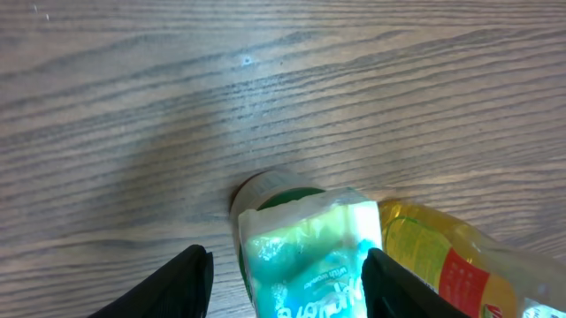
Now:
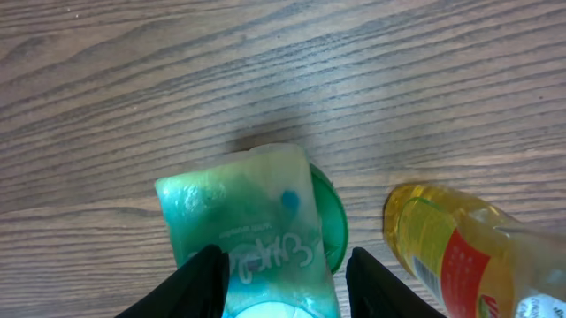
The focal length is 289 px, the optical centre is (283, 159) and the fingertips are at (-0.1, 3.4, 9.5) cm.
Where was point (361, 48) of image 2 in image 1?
[354, 80]
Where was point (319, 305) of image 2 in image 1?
out of view
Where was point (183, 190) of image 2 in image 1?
[273, 245]
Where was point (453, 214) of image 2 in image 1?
[445, 235]
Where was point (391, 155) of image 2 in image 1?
[374, 176]
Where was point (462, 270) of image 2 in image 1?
[462, 284]
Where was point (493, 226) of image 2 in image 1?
[484, 247]
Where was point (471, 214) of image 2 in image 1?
[462, 235]
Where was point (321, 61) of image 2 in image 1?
[319, 89]
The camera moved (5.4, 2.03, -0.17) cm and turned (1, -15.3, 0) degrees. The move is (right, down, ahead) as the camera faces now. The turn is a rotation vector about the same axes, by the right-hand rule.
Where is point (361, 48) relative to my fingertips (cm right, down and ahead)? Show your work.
In image 1: (354, 80)
Lens distortion: small
Corrected for the turn = (354, 80) rotated by (-1, 15.3, 0) degrees = (443, 77)
Shift in x = 443 − 361 = 82 px
Pixels from centre = 443 − 283 = 160 px
Depth = (focal length × move right − pixels from centre × move ahead) / shift = (289 × 5.4 − 160 × (-0.17)) / 82 = (1560.6 − (-27.2)) / 82 = 1587.8 / 82 = 19.4 cm
Right of the camera ≈ 5.2 cm
Down from the camera ≈ -7.6 cm
From the fingertips = (right, down, depth) − fingertips = (5.2, -7.6, 19.4) − (-0.1, 3.4, 9.5) = (5.3, -11.0, 9.9) cm
Is that point where the fingertips would close? no
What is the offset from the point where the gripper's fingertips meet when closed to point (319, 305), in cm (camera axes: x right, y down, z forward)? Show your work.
In image 1: out of view, so can't triangulate
Depth by eye ≈ 9.6 cm
Right of the camera = (x − centre x) × depth / focal length = (319 − 283) × 9.6 / 289 = 1.2 cm
Down from the camera = (y − centre y) × depth / focal length = (305 − 159) × 9.6 / 289 = 4.8 cm
From the fingertips = (right, down, depth) − fingertips = (1.2, 4.8, 9.6) − (-0.1, 3.4, 9.5) = (1.3, 1.4, 0.1) cm
Is that point where the fingertips would close? maybe
